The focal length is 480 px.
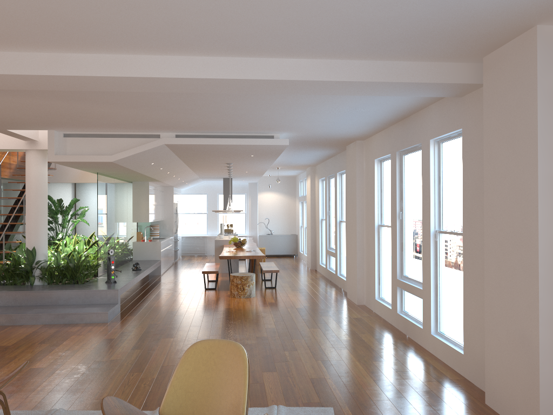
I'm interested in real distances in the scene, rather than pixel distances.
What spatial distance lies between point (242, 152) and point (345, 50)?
14.2 ft

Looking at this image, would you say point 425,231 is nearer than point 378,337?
Yes

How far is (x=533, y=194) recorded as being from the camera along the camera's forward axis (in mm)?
3237

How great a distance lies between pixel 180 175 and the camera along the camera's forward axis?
1162cm

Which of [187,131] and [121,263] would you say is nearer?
[187,131]

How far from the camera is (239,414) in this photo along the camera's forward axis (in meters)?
2.76

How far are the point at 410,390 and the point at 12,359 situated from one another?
406 cm

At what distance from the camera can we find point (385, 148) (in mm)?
6789

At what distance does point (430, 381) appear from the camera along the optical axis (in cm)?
436

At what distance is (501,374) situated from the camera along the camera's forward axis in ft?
11.9

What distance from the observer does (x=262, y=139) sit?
7.01m

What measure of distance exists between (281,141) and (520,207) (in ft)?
13.5

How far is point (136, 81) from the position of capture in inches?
154

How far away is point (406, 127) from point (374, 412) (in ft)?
11.6

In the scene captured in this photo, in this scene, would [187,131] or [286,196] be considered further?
[286,196]

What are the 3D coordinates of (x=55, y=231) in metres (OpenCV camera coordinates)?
(-5.07, 0.54, 10.98)

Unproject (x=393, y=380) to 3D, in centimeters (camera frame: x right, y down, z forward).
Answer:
(108, 159, 441)

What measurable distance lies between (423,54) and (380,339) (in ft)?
11.3

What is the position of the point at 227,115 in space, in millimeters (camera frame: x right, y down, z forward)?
(-589, -1102, 5768)

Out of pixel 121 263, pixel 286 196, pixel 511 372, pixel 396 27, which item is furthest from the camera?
pixel 286 196

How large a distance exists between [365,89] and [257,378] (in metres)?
2.81

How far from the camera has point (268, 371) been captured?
4.66 m

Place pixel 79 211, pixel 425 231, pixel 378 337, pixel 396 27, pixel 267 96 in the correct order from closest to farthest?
pixel 396 27
pixel 267 96
pixel 425 231
pixel 378 337
pixel 79 211
